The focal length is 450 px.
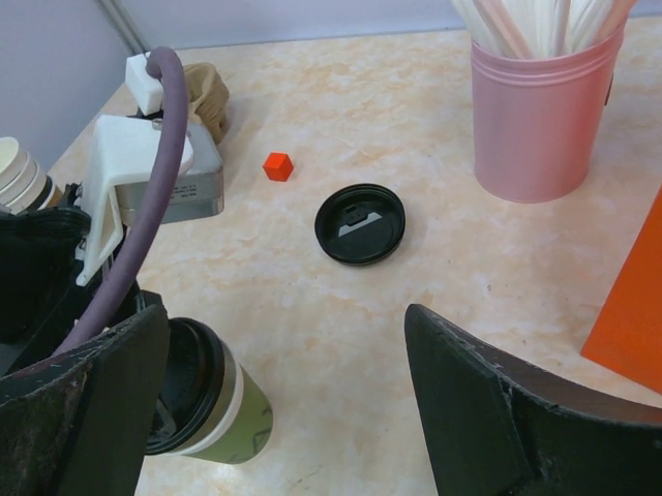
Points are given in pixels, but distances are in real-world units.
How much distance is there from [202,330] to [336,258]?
0.607 feet

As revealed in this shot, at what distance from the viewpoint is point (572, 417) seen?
0.212 feet

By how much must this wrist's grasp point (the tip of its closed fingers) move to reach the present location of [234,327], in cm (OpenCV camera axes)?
(-8.6, 6.0, 30.9)

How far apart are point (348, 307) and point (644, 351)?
23.0cm

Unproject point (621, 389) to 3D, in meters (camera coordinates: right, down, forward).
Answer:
(0.211, 0.103, 0.339)

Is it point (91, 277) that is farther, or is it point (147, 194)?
point (91, 277)

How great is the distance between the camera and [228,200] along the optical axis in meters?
0.569

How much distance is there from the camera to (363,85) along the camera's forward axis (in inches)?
24.78

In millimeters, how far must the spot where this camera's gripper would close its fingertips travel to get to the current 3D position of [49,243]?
112

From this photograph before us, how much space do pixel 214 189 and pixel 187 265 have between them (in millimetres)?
371

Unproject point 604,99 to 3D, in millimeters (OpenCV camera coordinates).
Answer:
(222, -121, 380)

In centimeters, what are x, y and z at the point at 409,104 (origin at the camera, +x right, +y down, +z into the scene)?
(9.8, -18.3, 58.1)

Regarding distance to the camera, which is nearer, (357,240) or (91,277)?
(91,277)

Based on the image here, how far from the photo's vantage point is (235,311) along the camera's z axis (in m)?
0.467

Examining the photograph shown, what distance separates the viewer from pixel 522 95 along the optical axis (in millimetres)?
360

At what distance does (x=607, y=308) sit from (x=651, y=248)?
69mm

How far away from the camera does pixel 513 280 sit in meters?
0.409

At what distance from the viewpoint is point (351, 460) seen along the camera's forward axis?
1.169ft

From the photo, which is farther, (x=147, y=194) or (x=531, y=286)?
(x=531, y=286)

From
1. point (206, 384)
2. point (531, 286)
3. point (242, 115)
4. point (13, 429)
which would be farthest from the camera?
point (242, 115)

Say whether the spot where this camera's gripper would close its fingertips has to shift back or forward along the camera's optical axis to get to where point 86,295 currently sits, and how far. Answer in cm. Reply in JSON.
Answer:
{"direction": "forward", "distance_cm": 2.8}

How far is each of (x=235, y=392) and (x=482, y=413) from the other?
23.6 cm

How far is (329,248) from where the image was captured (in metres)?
0.460

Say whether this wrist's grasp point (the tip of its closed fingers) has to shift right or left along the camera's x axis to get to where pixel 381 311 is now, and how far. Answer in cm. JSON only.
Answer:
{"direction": "right", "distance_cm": 6.1}

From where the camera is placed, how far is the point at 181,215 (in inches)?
7.01

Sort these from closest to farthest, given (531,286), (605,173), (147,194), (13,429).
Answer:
(13,429) → (147,194) → (531,286) → (605,173)

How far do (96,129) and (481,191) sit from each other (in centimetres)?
39.5
